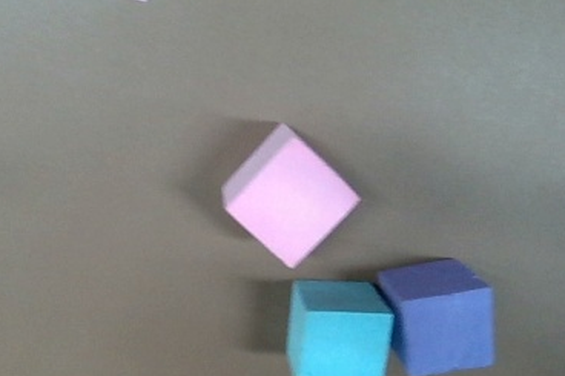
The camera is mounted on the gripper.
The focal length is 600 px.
how wide would u say the purple block located at x=441, y=301 is
1: 3 cm 2: 6 cm
2: 6 cm

Give the 3D distance separating the pink matte cube located at x=287, y=197 and the purple block located at x=441, y=301.
1: 8 cm 2: 20 cm 3: 13 cm 4: 32 cm
3: 13 cm

For this image, determine the depth of the pink matte cube located at x=287, y=197.
1: 77 cm 2: 38 cm
2: 38 cm

